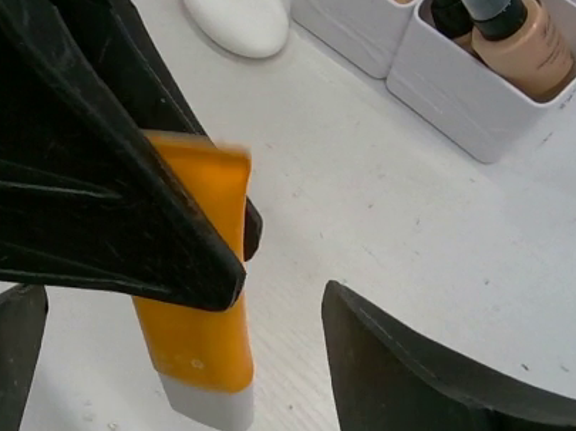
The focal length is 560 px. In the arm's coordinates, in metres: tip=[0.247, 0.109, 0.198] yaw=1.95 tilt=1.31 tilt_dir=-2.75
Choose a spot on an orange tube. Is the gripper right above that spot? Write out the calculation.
Orange tube: at (199, 315)
Going straight down, the gripper lands at: (183, 297)
Offset right in the picture ≈ 0.004 m
Offset up in the picture ≈ -0.005 m
Picture right, in the arm's axes = (cos(yaw), sin(yaw)) = (cos(1.95), sin(1.95)) = (-0.370, 0.929)
Picture up, in the arm's axes = (-sin(yaw), cos(yaw)) = (-0.929, -0.370)
Move = offset right * picture right + offset up * picture up = 0.004 * (-0.370, 0.929) + (-0.005) * (-0.929, -0.370) = (0.003, 0.006) m
Target = tip + move = (0.247, 0.109) + (0.003, 0.006) = (0.250, 0.115) m
Length of the move = sqrt(0.003^2 + 0.006^2) = 0.007 m
Lined up (within 0.02 m)? 0.007 < 0.02, so yes
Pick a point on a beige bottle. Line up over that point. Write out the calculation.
Beige bottle: at (519, 36)
Going straight down, the gripper lands at: (183, 297)
Offset right in the picture ≈ 0.161 m
Offset up in the picture ≈ 0.162 m
Picture right, in the arm's axes = (cos(yaw), sin(yaw)) = (cos(1.95), sin(1.95)) = (-0.370, 0.929)
Picture up, in the arm's axes = (-sin(yaw), cos(yaw)) = (-0.929, -0.370)
Move = offset right * picture right + offset up * picture up = 0.161 * (-0.370, 0.929) + 0.162 * (-0.929, -0.370) = (-0.210, 0.090) m
Target = tip + move = (0.247, 0.109) + (-0.210, 0.090) = (0.037, 0.199) m
Length of the move = sqrt((-0.210)^2 + 0.090^2) = 0.228 m
Lined up already (within 0.02 m)? 0.228 >= 0.02, so no
